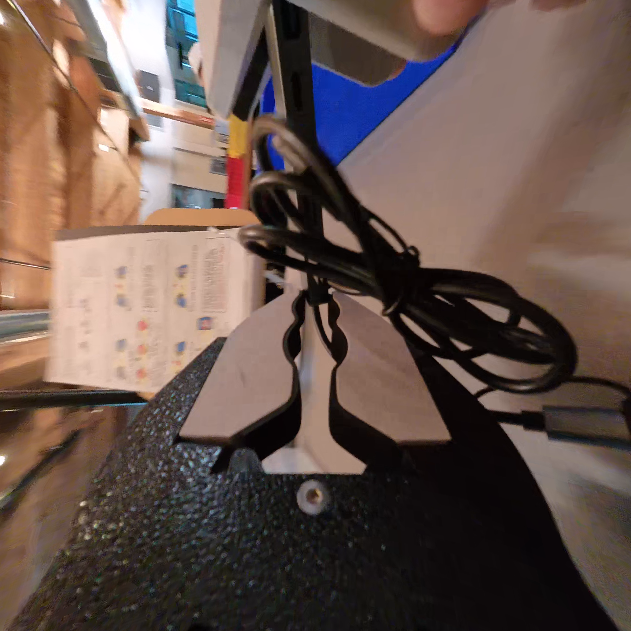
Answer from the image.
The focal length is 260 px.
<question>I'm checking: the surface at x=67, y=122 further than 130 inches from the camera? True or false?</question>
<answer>True.</answer>
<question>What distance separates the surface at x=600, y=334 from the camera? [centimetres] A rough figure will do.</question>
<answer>Approximately 10 centimetres.</answer>
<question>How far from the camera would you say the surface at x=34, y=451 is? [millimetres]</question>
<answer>Approximately 3652 millimetres.</answer>
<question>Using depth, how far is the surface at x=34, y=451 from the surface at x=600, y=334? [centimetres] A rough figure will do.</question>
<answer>Approximately 566 centimetres.</answer>
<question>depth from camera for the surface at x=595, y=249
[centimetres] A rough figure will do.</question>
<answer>Approximately 10 centimetres.</answer>
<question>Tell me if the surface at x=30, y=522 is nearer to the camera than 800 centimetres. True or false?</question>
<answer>True.</answer>
